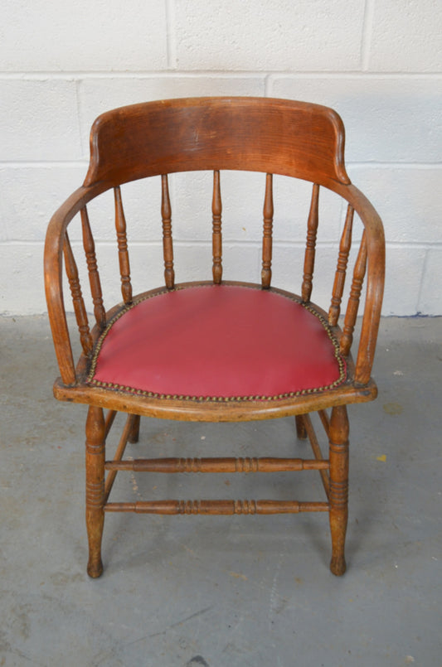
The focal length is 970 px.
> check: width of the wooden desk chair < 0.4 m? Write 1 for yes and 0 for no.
0
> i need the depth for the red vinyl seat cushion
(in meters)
1.67 m
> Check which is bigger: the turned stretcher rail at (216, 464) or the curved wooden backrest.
the curved wooden backrest
